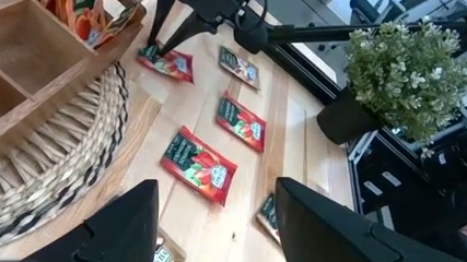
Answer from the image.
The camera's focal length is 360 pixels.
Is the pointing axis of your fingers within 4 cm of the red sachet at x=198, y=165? no
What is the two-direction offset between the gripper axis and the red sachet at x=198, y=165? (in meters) 0.001 m to the right / 0.096 m down
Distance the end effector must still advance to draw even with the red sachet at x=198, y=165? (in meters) approx. 0.230 m
